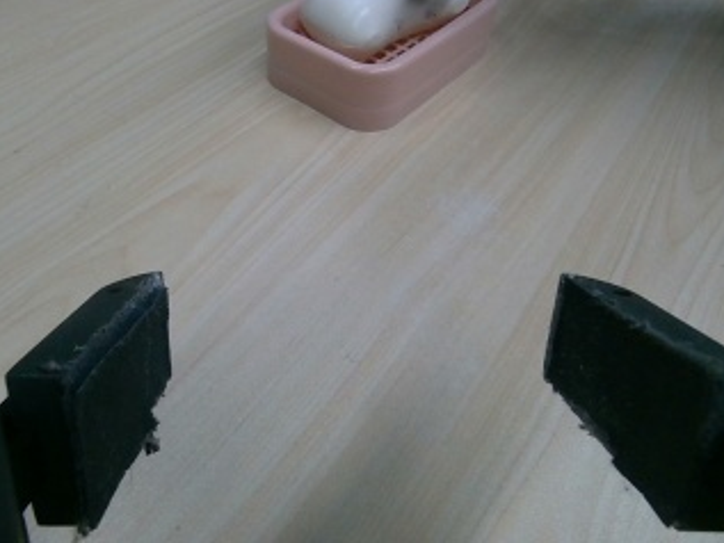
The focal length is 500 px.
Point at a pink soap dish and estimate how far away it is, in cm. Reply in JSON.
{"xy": [366, 92], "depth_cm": 24.2}
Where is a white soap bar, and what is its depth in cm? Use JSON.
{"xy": [352, 23], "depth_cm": 23.9}
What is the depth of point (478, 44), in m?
0.284
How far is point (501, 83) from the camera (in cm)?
28.2
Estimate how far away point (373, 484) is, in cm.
15.8
